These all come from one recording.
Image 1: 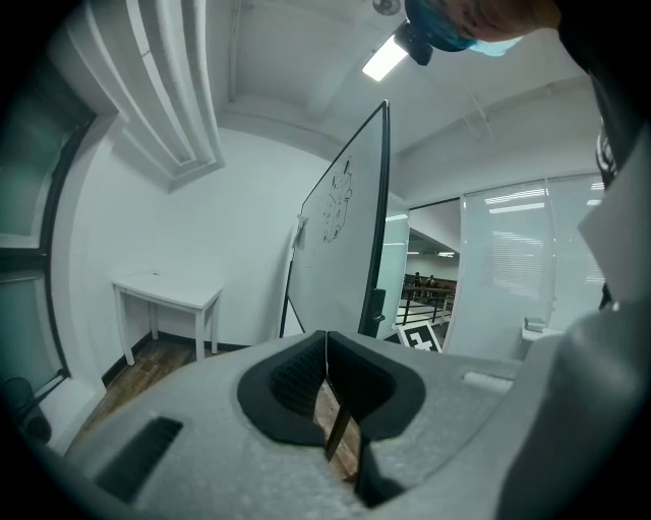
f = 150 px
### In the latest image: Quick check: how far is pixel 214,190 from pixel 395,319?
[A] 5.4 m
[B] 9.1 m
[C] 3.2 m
[C] 3.2 m

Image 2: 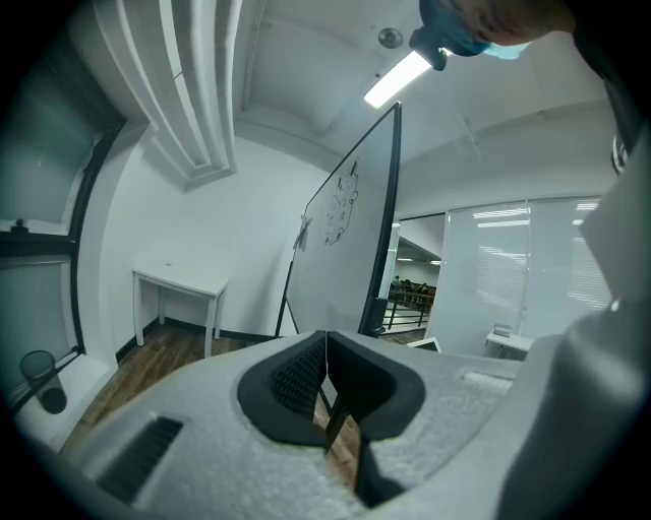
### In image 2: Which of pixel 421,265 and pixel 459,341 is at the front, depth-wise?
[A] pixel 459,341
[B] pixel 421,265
[A] pixel 459,341

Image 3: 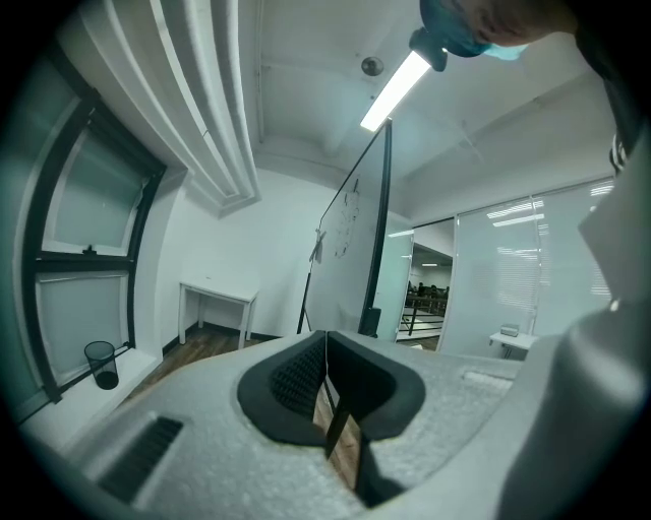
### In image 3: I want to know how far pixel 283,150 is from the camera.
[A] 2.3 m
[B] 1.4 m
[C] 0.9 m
[A] 2.3 m

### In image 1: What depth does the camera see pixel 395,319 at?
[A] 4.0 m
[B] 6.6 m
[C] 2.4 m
[C] 2.4 m

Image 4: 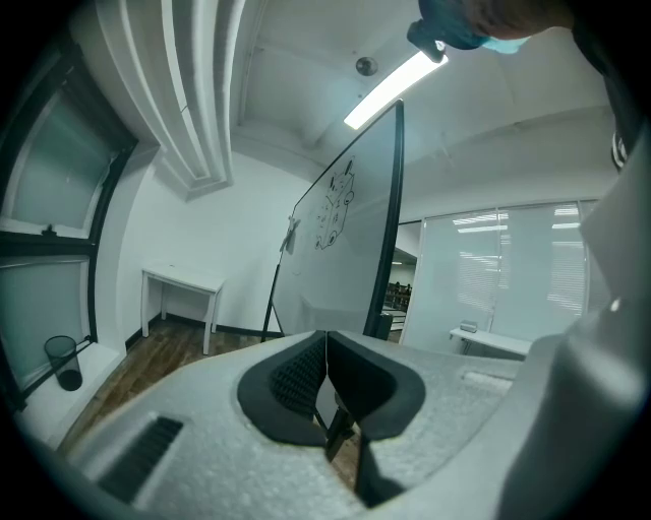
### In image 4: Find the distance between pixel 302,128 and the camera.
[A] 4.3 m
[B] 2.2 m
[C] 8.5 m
[B] 2.2 m

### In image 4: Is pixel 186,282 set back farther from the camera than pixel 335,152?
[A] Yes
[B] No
[B] No

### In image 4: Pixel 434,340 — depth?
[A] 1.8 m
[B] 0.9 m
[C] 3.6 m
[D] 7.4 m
[A] 1.8 m

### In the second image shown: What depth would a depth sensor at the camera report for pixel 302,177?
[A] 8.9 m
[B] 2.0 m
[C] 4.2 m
[B] 2.0 m

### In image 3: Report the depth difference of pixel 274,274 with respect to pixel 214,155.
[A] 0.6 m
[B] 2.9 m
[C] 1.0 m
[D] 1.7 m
[C] 1.0 m

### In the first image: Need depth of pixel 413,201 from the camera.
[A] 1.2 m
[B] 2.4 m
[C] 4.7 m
[B] 2.4 m

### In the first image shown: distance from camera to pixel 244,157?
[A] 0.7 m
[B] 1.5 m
[B] 1.5 m

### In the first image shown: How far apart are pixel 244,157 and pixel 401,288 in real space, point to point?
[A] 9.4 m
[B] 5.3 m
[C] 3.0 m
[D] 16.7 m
[C] 3.0 m

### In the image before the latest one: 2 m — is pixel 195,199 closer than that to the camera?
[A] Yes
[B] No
[A] Yes

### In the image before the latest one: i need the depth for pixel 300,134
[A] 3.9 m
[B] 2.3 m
[B] 2.3 m

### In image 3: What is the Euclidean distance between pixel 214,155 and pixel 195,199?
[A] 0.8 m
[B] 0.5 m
[B] 0.5 m

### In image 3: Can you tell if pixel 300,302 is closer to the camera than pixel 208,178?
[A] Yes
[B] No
[B] No

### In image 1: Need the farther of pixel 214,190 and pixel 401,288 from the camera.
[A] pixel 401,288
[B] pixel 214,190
[A] pixel 401,288

